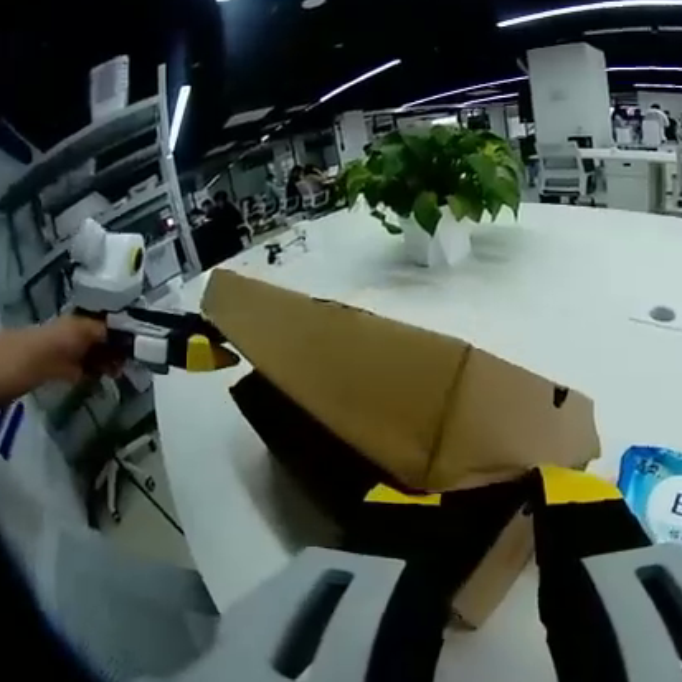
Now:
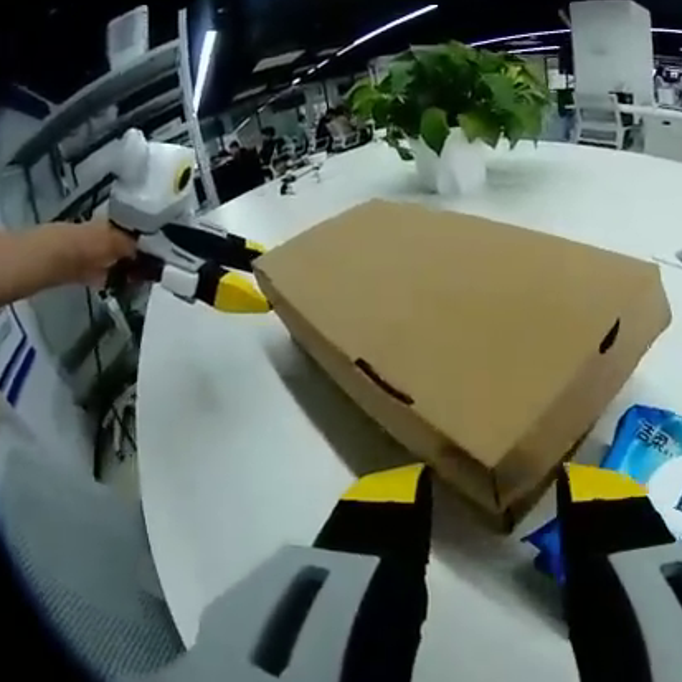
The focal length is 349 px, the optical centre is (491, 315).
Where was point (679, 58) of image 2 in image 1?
[633, 94]
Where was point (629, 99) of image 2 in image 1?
[589, 143]
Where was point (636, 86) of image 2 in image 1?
[594, 128]
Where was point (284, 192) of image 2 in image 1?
[272, 261]
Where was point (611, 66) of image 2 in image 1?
[570, 110]
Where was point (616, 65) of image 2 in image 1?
[574, 108]
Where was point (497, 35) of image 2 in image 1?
[458, 86]
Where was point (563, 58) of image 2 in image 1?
[523, 105]
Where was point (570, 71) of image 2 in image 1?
[530, 119]
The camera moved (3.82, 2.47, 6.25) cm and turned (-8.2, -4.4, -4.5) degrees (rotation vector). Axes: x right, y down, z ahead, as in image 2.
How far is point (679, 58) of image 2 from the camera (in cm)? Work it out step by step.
Same point in image 1: (633, 94)
Lens distortion: too large to triangulate
Depth ≈ 407.5 cm
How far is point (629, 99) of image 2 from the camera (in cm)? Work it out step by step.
Same point in image 1: (589, 143)
Lens distortion: too large to triangulate
Depth ≈ 415.0 cm
